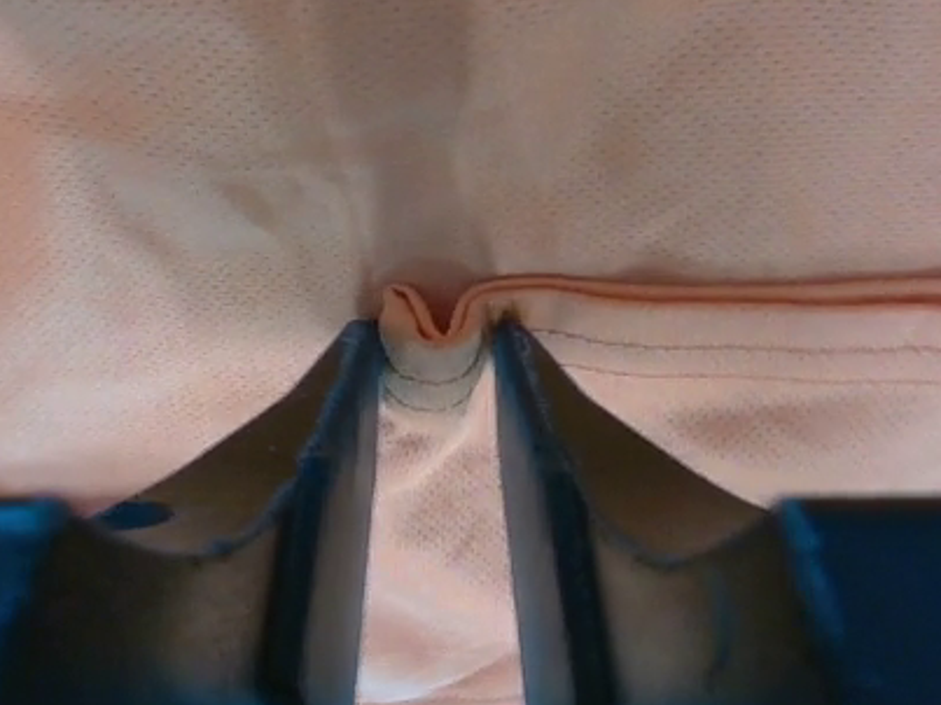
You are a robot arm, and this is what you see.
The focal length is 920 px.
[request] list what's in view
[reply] peach-orange fabric with a stitched hem, dark gripper fingers
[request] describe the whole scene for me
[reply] A gripper's two dark fingers come up from the bottom of the frame, pinching the edge of a peach-orange mesh-like fabric. The pinched edge is bunched into a small fold, and a stitched hem runs off to the right. The fabric fills the rest of the background.
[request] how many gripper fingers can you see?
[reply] There are two gripper fingers in view.
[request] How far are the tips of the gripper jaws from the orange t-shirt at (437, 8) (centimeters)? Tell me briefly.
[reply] The Euclidean distance from the gripper fingertips to the orange t-shirt at (437, 8) is 5.9 centimeters.
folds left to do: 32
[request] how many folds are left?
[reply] 32 folds
